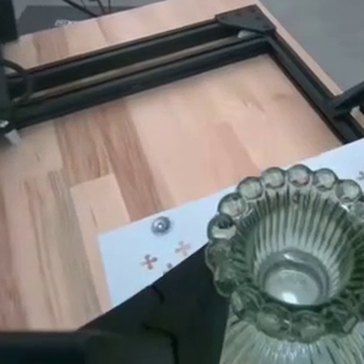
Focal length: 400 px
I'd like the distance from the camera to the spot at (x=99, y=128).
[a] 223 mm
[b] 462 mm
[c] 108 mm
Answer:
b
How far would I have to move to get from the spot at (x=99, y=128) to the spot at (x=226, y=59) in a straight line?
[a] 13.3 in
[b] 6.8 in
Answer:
b
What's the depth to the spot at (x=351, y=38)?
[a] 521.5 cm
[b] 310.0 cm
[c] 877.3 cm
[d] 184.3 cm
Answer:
d
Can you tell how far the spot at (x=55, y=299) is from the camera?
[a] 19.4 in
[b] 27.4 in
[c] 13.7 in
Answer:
c
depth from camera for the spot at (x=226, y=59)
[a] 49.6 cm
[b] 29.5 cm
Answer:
a
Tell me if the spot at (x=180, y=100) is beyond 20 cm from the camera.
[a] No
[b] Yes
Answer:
b
